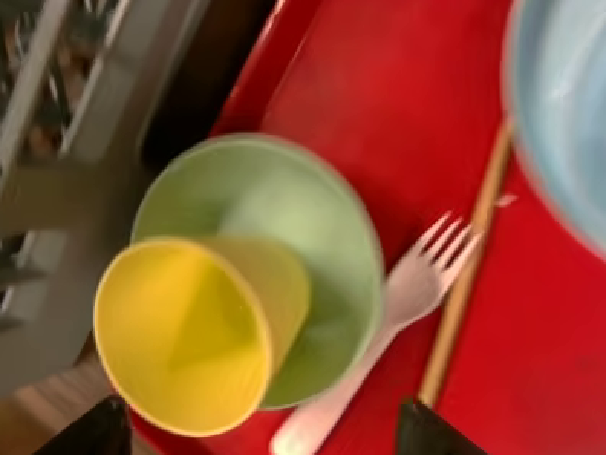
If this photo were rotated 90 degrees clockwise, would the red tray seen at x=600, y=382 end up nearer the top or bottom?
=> bottom
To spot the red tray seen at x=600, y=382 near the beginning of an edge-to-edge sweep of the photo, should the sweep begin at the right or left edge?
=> right
